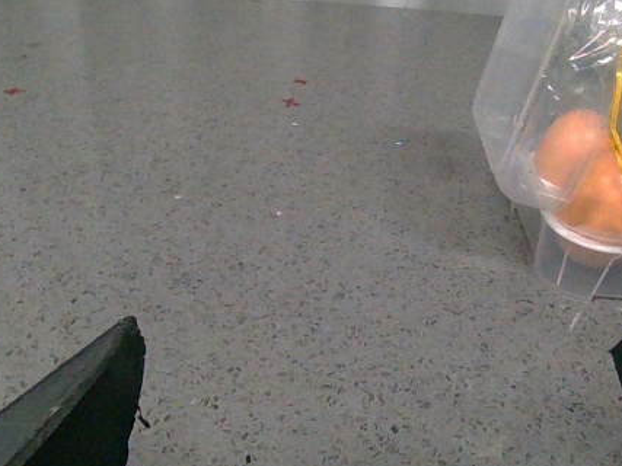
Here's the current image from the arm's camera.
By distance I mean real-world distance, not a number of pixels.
**How far is the point at 564,271 away from the point at 77,229? A rough figure will do.**
236 mm.

**How far from the camera would you say the point at 402,131 is? A rough figure will do.**
409 mm.

**Distance of the point at 586,63 from the lens? A rough figure will do.**
220 mm.

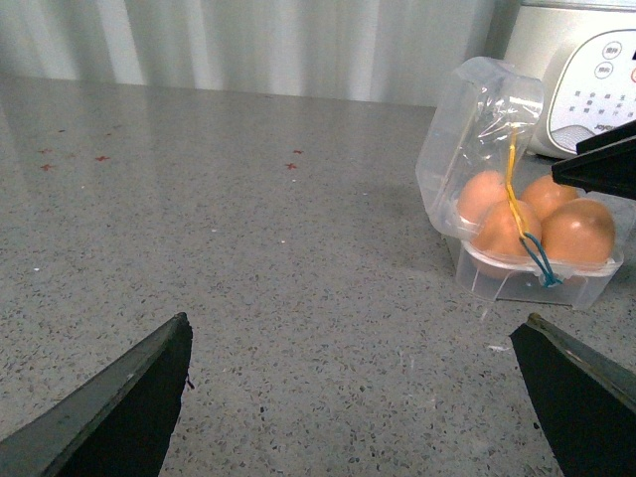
**How far is the point at 34,170 away from the point at 120,207? A rough figure will do.**
137 mm.

**How far from the camera would you say the point at 34,170 is? A rough figure will do.**
404 mm.

**Distance of the point at 120,207 from the lens? A rough figure will do.**
348 mm.

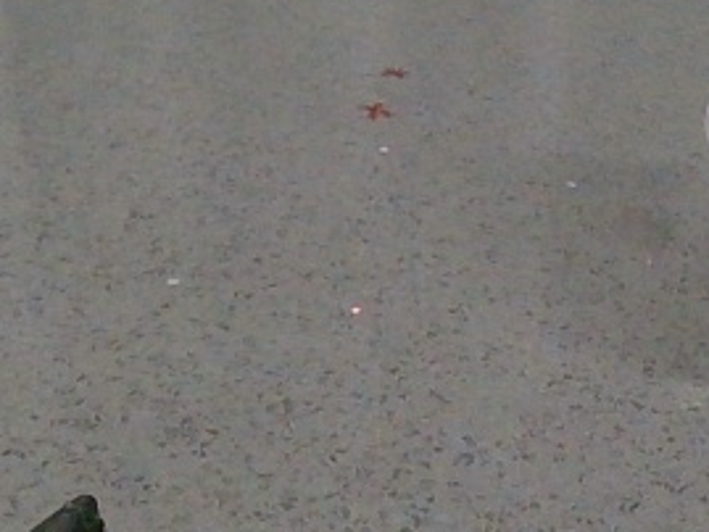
**How far is the point at 106,338 away from the point at 177,93? A rough figure will do.**
189 mm.

**How far from the camera would you say the point at 428,217 is? A rough figure will do.**
369 mm.

**Distance of the point at 175,130 from the lens? A rough figure will do.**
432 mm.

